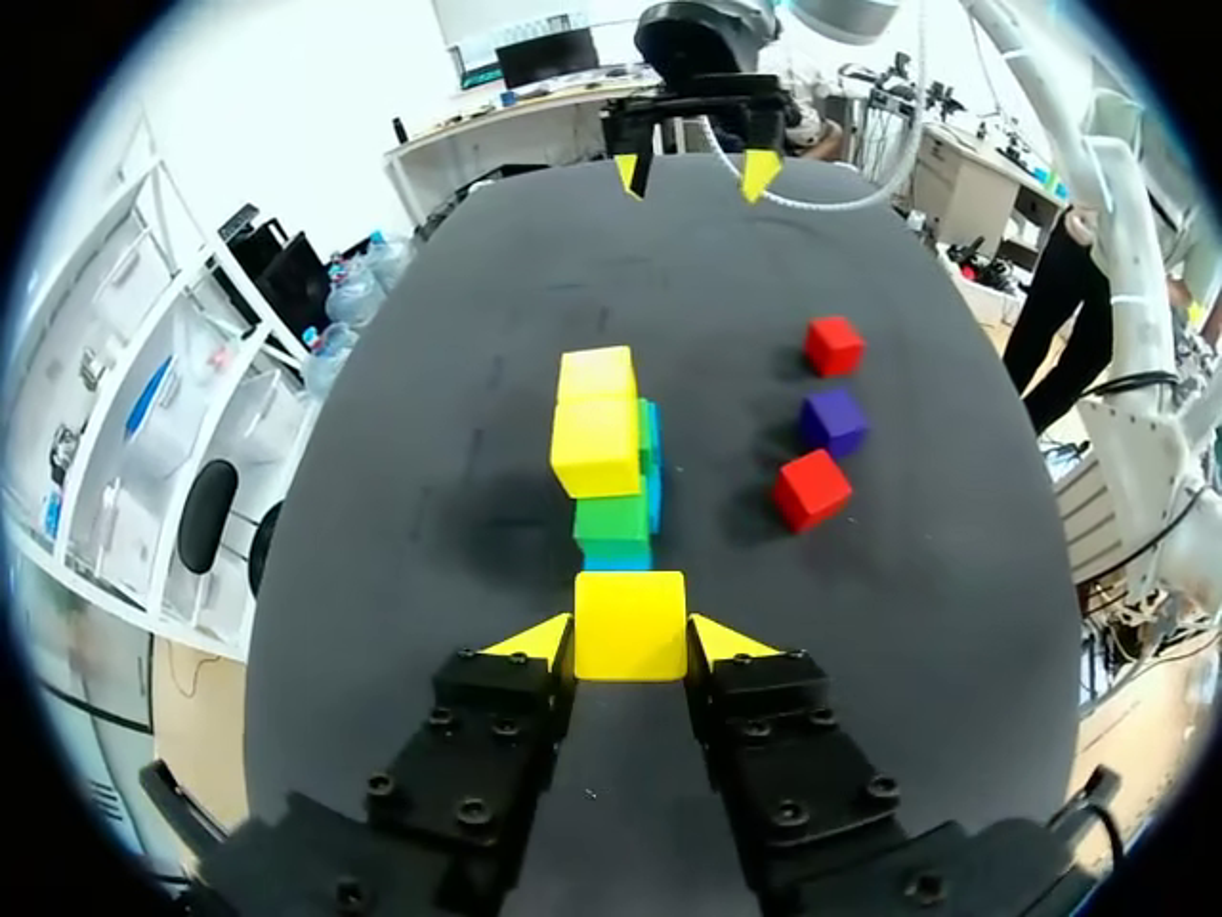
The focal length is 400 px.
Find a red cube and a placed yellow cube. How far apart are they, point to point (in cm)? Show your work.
Red cube: at (812, 491), depth ≈ 19.4 cm
Placed yellow cube: at (592, 373), depth ≈ 17.1 cm
Difference across the image ≈ 12.3 cm
Depth difference = 19.4 − 17.1 = 2.3 cm
Total distance = √(difference across the image² + depth difference²) = √(12.3² + 2.3²) = 12.5 cm
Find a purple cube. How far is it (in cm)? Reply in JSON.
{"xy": [833, 421], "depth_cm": 21.1}
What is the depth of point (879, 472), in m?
0.22
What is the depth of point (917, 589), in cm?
18.4
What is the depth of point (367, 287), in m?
1.28
